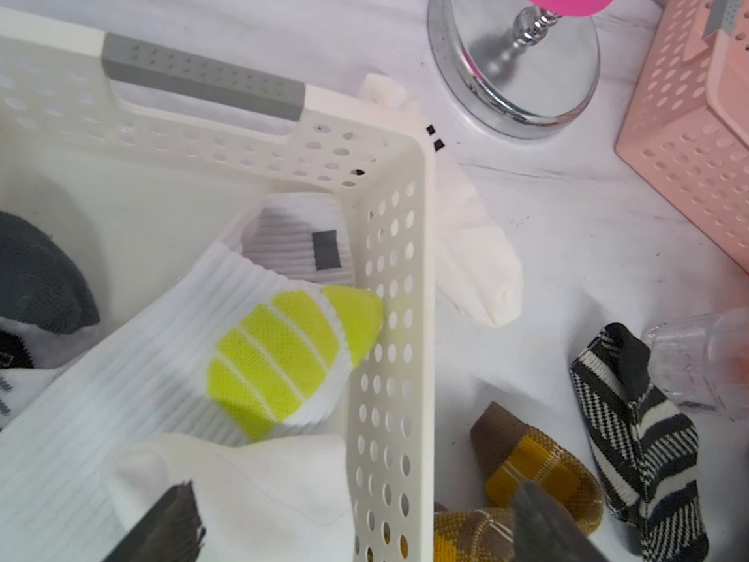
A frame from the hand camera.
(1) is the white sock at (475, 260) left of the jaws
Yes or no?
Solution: No.
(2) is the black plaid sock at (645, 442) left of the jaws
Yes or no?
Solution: No.
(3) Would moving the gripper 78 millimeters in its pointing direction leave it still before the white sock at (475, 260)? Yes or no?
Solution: Yes.
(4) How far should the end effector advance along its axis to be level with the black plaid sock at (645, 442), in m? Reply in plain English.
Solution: The along-axis distance from the fingertips to the black plaid sock at (645, 442) works out to 0.136 meters.
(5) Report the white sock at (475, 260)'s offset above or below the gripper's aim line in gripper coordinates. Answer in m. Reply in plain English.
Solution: For the arm to point straight at the white sock at (475, 260), its up/down shift in the gripper's own frame is 0.043 meters down.
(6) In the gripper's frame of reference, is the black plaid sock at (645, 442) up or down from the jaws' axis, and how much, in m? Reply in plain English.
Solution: For the arm to point straight at the black plaid sock at (645, 442), its up/down shift in the gripper's own frame is 0.139 meters down.
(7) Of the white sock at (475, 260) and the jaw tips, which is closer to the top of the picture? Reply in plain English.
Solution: The white sock at (475, 260) is closer to the top edge than the jaw tips.
